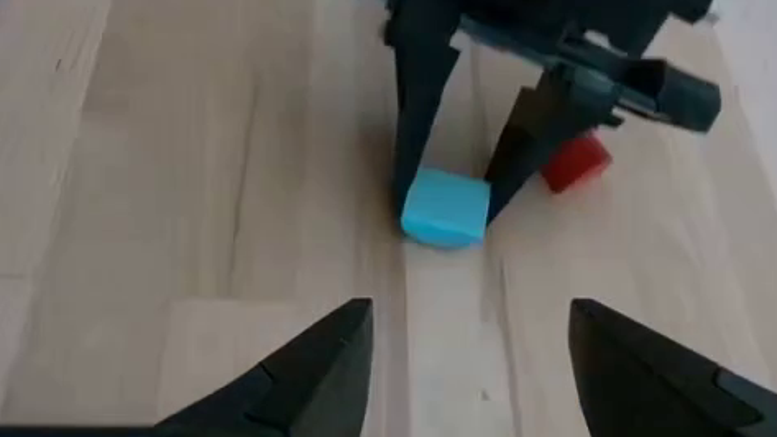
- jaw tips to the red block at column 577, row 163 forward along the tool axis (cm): 17
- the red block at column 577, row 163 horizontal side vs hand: right
